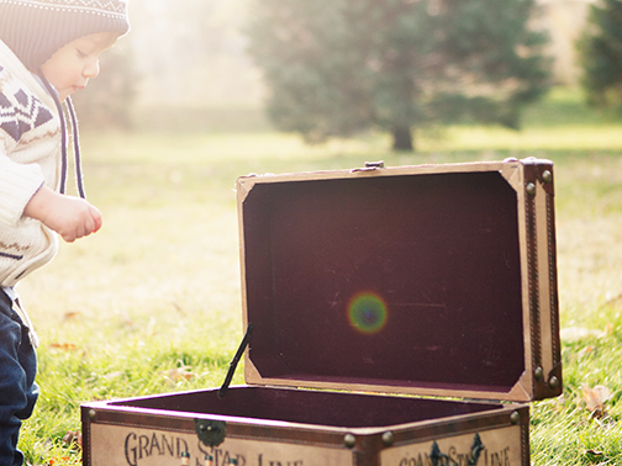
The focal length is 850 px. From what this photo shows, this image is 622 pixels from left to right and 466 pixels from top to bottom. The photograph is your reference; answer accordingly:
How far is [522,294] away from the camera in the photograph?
2084 millimetres

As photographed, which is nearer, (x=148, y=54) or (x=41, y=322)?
(x=41, y=322)

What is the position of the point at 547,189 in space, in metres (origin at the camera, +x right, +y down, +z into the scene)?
(0.57, -0.11, 2.07)

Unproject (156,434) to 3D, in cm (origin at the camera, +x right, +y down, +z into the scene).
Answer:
(-39, 51, 216)

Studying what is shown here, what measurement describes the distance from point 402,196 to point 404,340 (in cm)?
43

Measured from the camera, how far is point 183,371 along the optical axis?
3.39 m

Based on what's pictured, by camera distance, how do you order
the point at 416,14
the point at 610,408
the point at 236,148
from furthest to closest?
the point at 236,148, the point at 416,14, the point at 610,408

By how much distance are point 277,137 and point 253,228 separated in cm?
2514

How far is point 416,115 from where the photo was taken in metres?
17.8

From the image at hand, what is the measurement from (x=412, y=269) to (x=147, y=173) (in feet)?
41.2

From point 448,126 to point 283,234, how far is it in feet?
53.7

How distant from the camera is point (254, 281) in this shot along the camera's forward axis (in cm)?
267

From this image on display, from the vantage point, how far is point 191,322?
431 centimetres

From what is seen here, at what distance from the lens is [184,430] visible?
211cm

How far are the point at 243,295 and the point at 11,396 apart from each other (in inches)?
29.4

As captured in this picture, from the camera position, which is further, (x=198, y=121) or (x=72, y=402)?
(x=198, y=121)

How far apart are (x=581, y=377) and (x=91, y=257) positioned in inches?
183

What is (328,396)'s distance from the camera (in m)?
2.59

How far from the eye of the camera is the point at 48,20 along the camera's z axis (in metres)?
2.35

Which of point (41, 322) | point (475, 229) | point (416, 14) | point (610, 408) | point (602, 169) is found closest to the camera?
point (475, 229)

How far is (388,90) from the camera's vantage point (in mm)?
17639

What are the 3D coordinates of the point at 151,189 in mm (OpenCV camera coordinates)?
(-2285, -628, 12070)

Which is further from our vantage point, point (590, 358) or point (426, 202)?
point (590, 358)
